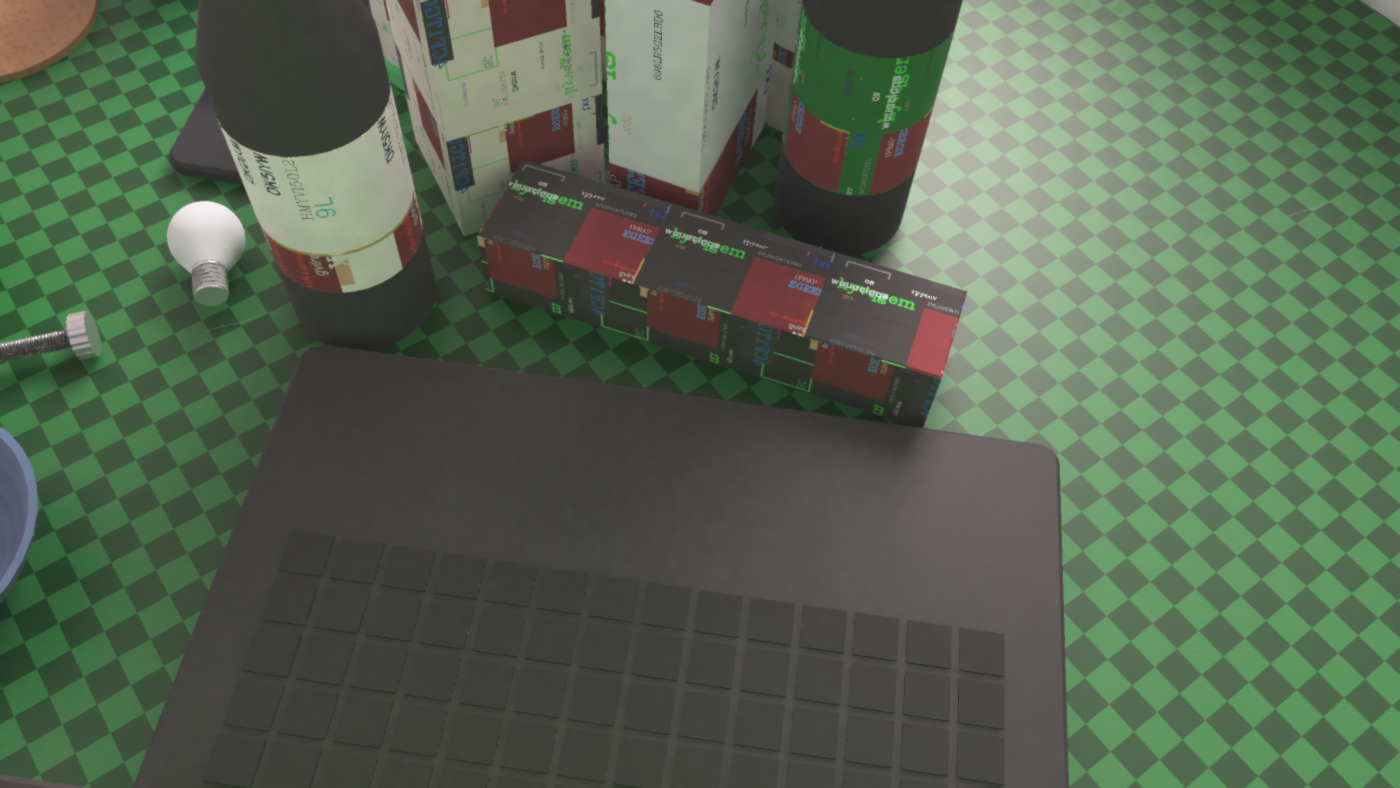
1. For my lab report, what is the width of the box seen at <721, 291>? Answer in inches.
Just about 2.3 in.
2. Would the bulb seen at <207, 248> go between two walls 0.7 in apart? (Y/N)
N
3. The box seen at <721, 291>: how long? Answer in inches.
That's around 7.6 in.
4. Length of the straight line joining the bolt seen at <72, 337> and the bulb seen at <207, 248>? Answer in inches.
The distance is about 2.5 in.
